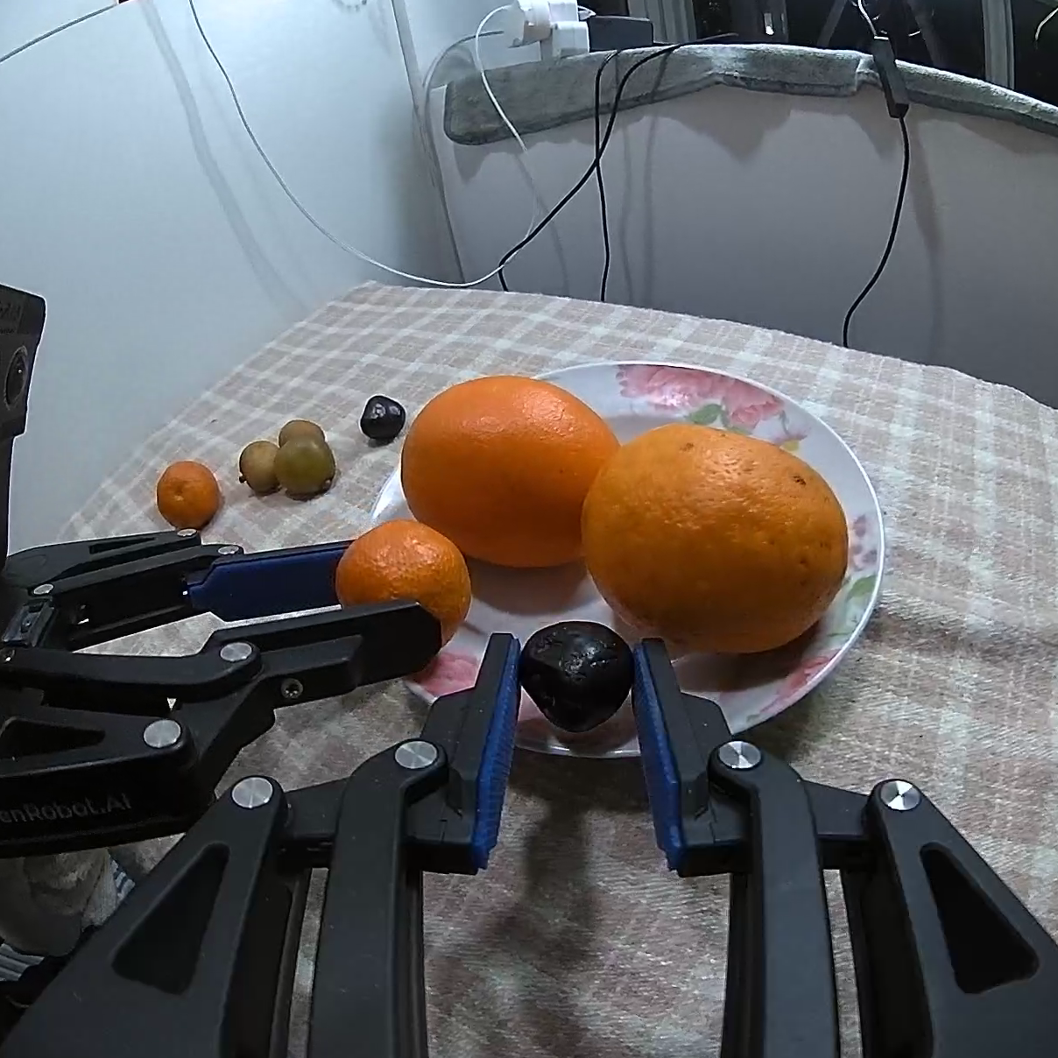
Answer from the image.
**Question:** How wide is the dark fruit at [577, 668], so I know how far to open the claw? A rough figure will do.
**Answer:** Roughly 2 centimeters.

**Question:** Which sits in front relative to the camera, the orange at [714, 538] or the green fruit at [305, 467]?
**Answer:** The orange.

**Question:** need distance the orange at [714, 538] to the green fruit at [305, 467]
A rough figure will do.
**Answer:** Roughly 22 centimeters.

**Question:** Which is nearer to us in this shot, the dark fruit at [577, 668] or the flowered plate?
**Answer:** The dark fruit.

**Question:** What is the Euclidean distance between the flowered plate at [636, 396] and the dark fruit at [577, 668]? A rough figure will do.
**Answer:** Roughly 15 centimeters.

